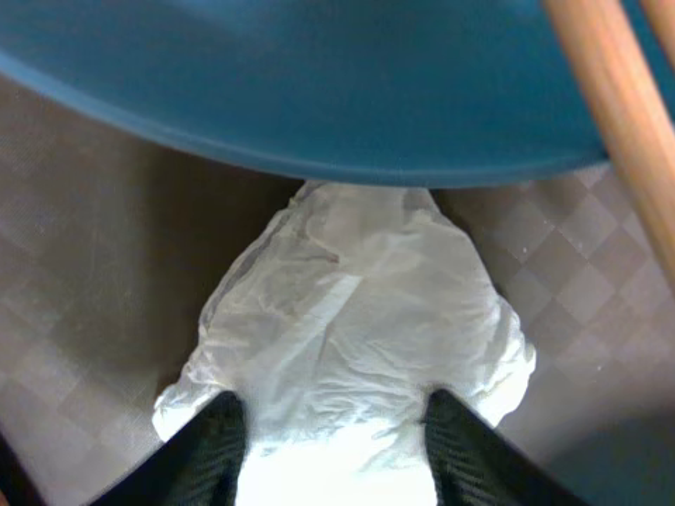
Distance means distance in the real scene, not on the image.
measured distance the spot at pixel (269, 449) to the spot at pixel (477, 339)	0.049 meters
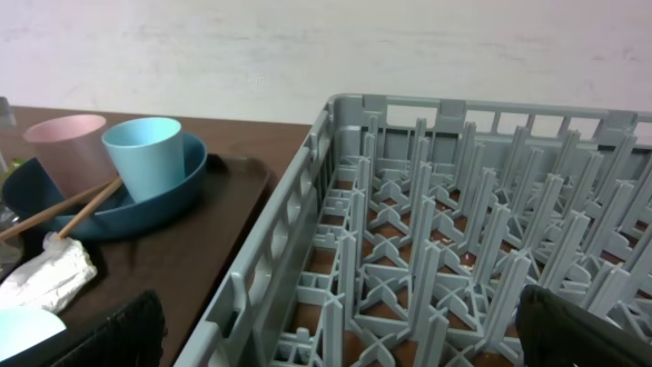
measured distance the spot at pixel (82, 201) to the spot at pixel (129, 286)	0.116 meters
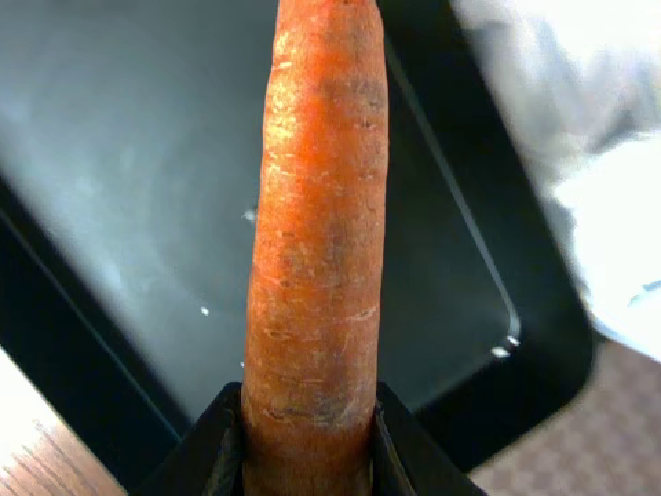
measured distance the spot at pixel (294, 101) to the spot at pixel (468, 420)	0.191 meters
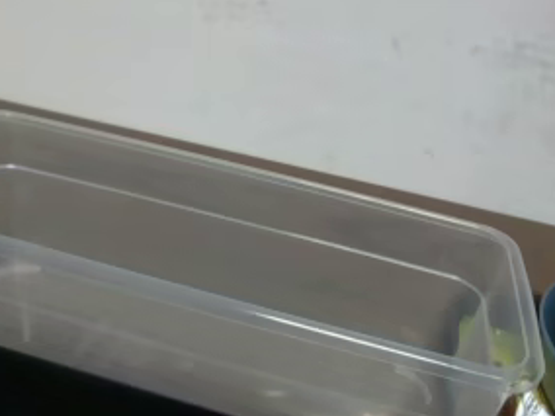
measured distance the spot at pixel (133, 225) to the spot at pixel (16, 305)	0.113 meters
